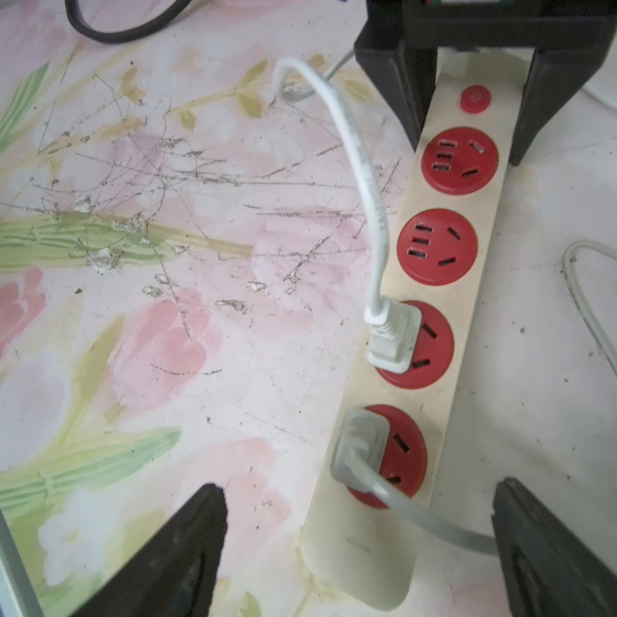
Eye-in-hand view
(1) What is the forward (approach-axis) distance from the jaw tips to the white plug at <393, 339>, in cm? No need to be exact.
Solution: 5 centimetres
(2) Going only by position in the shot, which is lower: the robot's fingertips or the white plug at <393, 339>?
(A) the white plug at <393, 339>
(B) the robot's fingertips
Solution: B
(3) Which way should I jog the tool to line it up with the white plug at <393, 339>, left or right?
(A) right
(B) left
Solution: A
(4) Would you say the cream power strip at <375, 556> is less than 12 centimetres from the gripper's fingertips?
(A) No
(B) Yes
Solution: B
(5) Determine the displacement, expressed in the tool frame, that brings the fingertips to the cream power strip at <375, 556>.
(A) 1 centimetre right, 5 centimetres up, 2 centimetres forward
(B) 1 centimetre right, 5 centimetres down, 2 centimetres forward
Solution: B
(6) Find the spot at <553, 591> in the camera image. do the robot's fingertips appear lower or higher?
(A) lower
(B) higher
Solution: B
